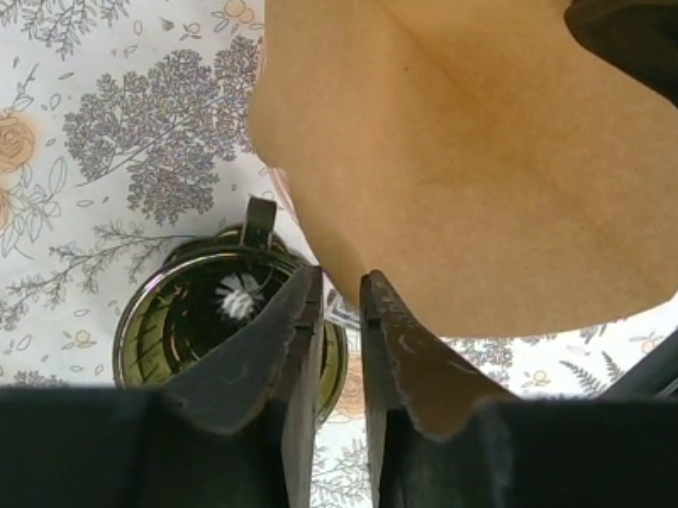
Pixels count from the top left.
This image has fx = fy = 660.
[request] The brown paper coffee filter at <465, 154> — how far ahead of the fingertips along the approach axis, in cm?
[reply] 3.6 cm more.
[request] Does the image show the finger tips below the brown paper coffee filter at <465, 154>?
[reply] Yes.
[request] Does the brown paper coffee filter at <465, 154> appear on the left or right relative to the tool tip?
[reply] right
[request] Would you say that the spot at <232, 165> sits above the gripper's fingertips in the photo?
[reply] Yes.
